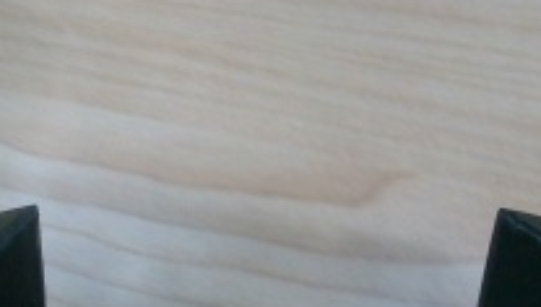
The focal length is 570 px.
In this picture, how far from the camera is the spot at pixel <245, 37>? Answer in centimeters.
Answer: 17.4 centimeters
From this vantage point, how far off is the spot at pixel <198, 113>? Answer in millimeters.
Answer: 156 millimeters
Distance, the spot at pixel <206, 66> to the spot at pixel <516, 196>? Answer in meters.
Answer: 0.090 meters
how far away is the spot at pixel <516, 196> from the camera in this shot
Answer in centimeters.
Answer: 15.0 centimeters
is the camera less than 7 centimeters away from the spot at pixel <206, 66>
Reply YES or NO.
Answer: NO
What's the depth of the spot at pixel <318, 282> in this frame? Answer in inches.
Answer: 5.2 inches
